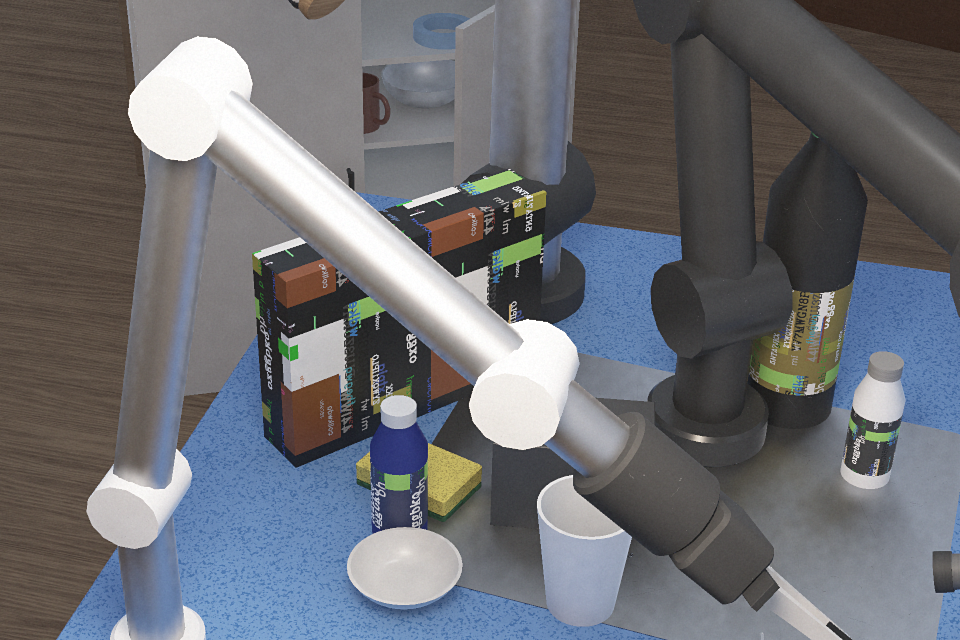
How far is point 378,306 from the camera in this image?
144.0cm

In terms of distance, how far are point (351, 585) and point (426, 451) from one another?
0.13 meters

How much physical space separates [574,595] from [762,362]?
0.35 meters

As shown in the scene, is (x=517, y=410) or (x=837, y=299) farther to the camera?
(x=837, y=299)

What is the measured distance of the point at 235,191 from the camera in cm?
284.8

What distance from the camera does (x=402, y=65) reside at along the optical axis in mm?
3060

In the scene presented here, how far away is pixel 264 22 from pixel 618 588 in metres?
1.63

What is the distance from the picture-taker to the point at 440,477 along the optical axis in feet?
4.67

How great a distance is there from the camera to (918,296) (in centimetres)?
174.8

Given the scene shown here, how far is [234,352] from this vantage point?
303.1 centimetres

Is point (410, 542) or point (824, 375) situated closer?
point (410, 542)

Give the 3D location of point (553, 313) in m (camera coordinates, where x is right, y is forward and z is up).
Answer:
(0.077, 1.674, 0.007)

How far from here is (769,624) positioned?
4.303 ft

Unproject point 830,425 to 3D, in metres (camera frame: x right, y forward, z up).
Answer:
(0.340, 1.544, -0.102)

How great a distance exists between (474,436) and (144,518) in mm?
448

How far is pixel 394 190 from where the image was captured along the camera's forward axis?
3067 mm

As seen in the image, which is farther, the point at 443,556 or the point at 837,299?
the point at 837,299
